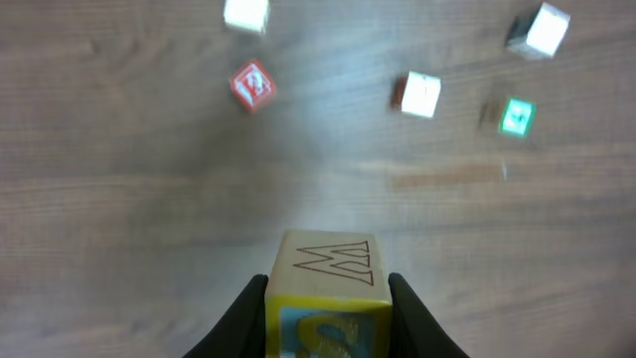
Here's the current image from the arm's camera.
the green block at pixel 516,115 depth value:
0.294 meters
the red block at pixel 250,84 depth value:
0.270 meters
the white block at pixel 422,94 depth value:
0.284 meters
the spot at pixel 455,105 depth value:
0.318 meters
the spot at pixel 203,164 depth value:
0.312 meters
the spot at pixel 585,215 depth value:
0.359 meters
